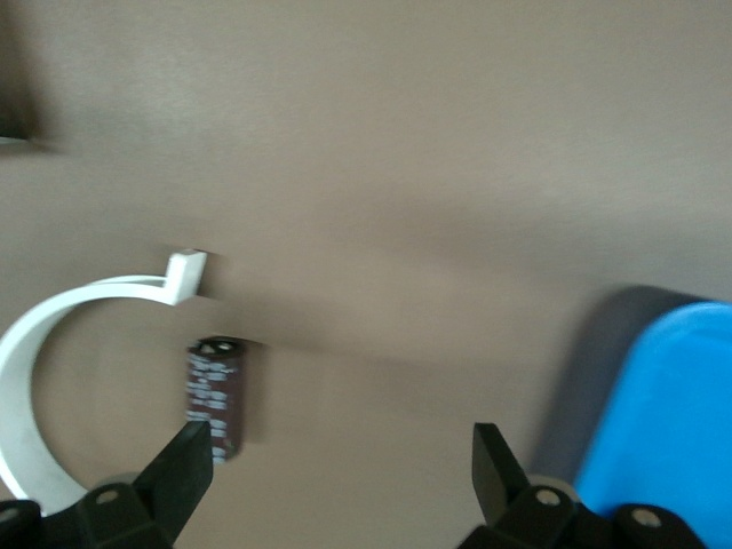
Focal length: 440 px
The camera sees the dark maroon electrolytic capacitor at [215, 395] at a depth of 0.22 meters.
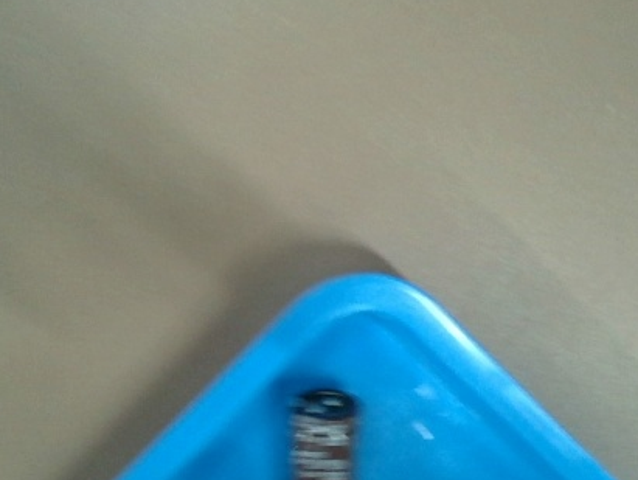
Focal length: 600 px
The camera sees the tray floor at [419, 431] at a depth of 0.26 meters.
